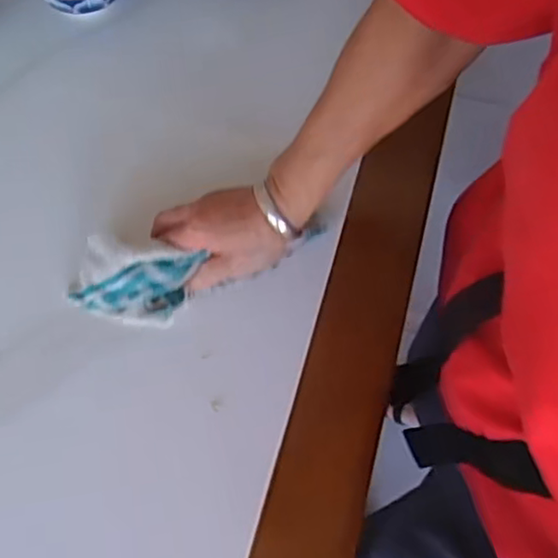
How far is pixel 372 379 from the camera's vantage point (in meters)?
0.52

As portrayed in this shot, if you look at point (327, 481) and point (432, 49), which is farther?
point (327, 481)

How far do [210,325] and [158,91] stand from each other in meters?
0.28

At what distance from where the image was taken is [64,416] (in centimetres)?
50.7

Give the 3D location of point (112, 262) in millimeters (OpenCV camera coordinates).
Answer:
(-135, -14, 494)

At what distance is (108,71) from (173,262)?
27.3 cm

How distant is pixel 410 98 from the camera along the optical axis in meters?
0.42

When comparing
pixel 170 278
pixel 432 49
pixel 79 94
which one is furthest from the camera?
pixel 79 94

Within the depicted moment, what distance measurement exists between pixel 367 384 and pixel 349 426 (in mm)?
34

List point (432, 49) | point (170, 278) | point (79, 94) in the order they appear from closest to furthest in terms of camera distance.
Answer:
point (432, 49), point (170, 278), point (79, 94)

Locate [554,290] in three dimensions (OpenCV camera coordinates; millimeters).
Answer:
(103, 2, 255)

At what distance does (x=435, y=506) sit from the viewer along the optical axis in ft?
2.80

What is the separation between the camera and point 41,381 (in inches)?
20.08

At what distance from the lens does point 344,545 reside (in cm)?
48.5

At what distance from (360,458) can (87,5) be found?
0.49 m

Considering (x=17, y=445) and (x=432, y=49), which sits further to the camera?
(x=17, y=445)

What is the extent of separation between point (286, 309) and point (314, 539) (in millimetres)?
165

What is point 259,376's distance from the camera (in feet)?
1.75

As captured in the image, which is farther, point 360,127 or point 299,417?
point 299,417

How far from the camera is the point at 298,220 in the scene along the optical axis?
0.47 meters

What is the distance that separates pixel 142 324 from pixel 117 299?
0.03 meters

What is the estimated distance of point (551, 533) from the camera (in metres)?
0.44

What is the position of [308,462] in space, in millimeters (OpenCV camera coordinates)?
(18, 132, 503)
